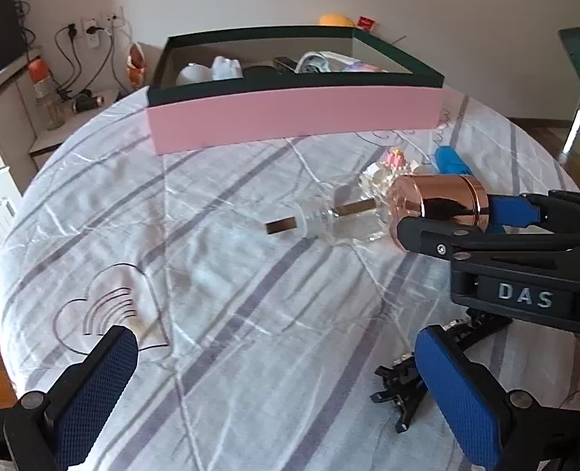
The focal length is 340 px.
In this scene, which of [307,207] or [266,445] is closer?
[266,445]

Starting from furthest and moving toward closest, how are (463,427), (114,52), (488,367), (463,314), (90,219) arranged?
(114,52) > (90,219) > (463,314) > (488,367) > (463,427)

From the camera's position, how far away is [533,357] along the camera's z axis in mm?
138

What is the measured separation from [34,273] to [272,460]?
0.182 metres

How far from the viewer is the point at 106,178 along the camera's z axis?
0.798 ft

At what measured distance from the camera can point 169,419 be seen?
12.3 centimetres

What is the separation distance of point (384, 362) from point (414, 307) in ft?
0.122

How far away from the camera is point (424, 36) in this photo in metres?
1.407

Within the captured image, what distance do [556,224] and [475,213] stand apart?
2.08 inches

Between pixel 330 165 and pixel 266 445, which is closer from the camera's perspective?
pixel 266 445

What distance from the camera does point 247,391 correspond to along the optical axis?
0.134 meters

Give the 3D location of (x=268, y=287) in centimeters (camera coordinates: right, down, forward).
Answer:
(-1.1, 2.8, 17.5)

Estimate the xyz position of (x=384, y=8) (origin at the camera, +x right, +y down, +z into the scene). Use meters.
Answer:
(0.456, -1.052, 1.263)

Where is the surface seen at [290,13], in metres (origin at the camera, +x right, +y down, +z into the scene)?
(0.014, -0.926, 1.189)

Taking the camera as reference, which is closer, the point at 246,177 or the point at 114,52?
the point at 246,177

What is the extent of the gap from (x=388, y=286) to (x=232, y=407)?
10.2 cm

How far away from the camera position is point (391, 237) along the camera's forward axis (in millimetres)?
204

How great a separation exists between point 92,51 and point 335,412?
1432 millimetres

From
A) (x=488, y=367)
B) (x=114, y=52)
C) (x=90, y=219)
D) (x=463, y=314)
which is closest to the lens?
(x=488, y=367)

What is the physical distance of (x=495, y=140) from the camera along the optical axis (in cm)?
30.6

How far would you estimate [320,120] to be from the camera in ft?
0.947

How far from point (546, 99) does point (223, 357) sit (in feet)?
9.840

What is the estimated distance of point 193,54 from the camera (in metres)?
0.414
